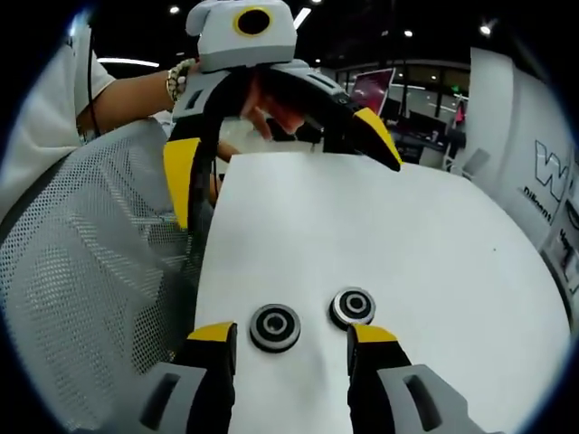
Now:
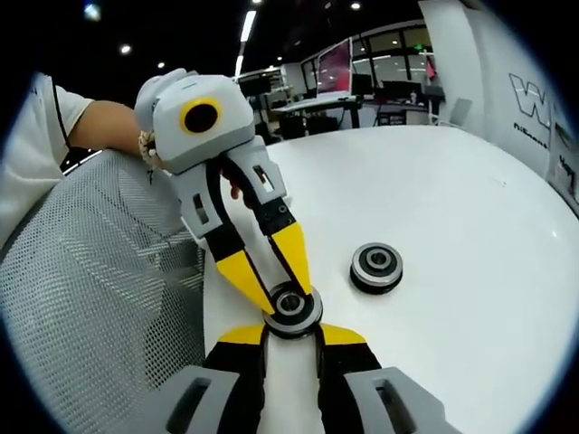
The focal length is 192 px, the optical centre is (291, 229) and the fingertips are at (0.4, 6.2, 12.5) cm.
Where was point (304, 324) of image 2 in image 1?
[283, 343]
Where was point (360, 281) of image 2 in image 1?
[336, 318]
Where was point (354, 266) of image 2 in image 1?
[334, 303]
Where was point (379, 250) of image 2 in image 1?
[359, 296]
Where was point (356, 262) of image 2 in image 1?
[337, 301]
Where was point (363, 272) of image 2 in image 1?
[340, 311]
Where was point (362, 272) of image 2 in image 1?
[339, 311]
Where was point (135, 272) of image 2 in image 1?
[137, 261]
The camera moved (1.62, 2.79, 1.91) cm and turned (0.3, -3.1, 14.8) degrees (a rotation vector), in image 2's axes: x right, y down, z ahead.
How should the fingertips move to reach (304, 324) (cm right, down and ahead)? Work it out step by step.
Same point in image 1: (283, 343)
Lens distortion: too large to triangulate
Depth ≈ 11.2 cm
Right of the camera ≈ 0.8 cm
Down from the camera ≈ 6.1 cm
Offset = (right, down, depth) - fingertips = (0.8, 6.1, 11.2) - (0.4, 6.2, 12.5) = (0.4, -0.1, -1.3) cm
Between the fingers? yes
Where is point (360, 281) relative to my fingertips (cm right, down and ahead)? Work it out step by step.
Same point in image 1: (336, 318)
Lens distortion: too large to triangulate
Depth ≈ 13.4 cm
Right of the camera ≈ 5.2 cm
Down from the camera ≈ 3.9 cm
Offset = (right, down, depth) - fingertips = (5.2, 3.9, 13.4) - (0.4, 6.2, 12.5) = (4.8, -2.3, 0.9) cm
Between the fingers? no
